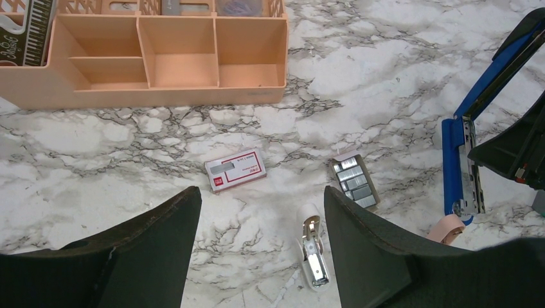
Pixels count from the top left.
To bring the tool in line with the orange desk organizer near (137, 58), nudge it left.
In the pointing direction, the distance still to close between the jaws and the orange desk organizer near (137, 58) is 8.2 inches.
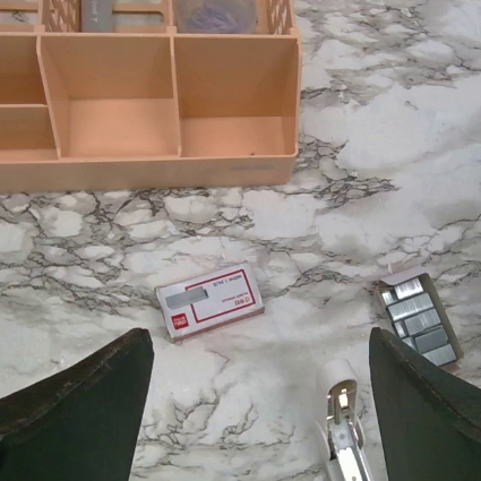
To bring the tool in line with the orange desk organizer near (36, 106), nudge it left.
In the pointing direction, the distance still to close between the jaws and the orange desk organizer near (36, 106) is 8.2 inches.
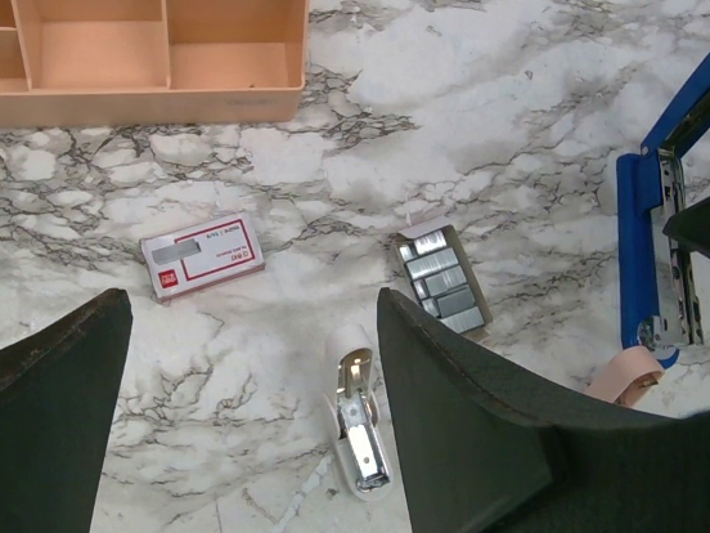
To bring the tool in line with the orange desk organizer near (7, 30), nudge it left.
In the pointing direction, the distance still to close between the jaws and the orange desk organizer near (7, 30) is 8.1 inches.
